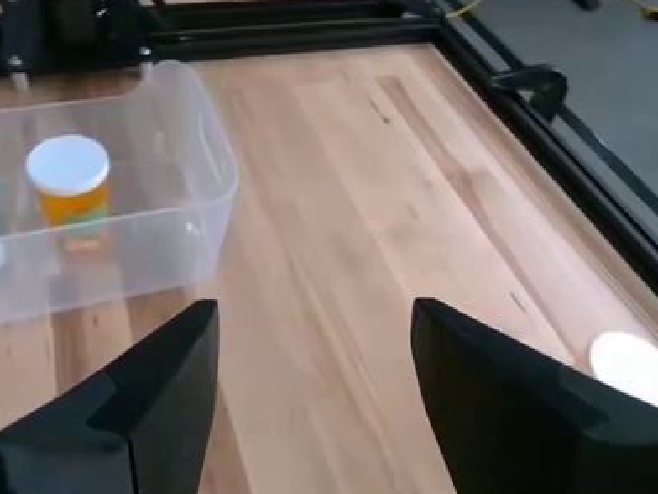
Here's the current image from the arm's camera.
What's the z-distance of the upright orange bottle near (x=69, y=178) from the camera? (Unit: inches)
11.2
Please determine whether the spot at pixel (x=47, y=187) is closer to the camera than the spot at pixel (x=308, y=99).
Yes
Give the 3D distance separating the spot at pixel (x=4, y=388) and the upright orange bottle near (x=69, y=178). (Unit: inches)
4.6
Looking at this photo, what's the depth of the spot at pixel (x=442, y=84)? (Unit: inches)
21.1
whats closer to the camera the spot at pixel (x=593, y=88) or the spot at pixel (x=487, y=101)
spot at pixel (x=487, y=101)
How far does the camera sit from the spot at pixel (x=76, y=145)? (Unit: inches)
11.9
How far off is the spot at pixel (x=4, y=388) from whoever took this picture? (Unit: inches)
10.8
